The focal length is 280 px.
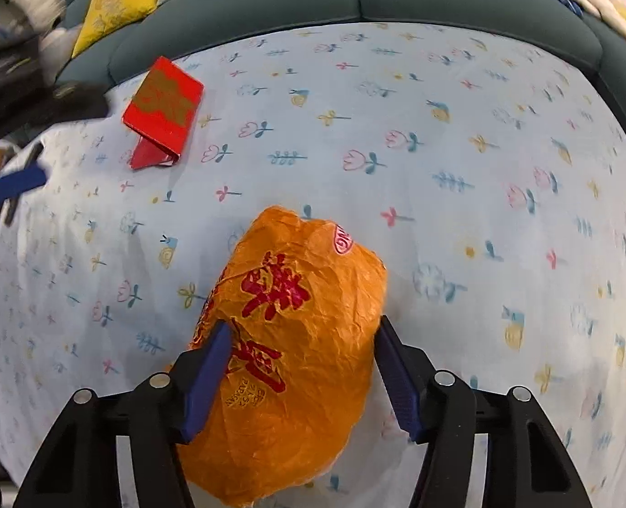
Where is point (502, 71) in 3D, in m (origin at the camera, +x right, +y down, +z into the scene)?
(0.165, -0.157, 0.162)

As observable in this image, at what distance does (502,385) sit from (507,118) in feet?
0.555

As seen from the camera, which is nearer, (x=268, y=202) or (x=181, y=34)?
(x=268, y=202)

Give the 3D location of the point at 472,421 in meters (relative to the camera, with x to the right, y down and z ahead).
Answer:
(0.042, 0.043, 0.055)

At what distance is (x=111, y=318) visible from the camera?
0.484 ft

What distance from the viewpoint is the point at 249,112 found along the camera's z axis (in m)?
0.183

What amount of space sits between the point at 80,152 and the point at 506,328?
0.404 meters

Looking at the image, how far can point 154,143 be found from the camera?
16.0cm

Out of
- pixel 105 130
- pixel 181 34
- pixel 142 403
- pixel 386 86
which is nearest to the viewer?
pixel 142 403

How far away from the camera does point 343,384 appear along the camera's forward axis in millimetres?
93

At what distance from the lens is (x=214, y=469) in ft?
0.244

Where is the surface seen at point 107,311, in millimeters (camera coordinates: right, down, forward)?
(-138, 38, 150)

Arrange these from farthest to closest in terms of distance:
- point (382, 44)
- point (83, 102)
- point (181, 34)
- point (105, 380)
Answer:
point (181, 34) → point (382, 44) → point (105, 380) → point (83, 102)

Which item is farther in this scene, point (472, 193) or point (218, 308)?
point (472, 193)

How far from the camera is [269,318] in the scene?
0.324 feet

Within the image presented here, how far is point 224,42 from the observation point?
495 mm

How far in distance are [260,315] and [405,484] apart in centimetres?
10.5

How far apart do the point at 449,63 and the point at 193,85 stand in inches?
8.47

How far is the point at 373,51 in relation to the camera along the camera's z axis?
18.8 cm

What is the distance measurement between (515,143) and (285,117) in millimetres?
156

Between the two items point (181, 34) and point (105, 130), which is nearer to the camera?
point (105, 130)

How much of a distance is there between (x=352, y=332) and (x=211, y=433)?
0.064 metres

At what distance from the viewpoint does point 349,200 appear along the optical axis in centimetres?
14.5
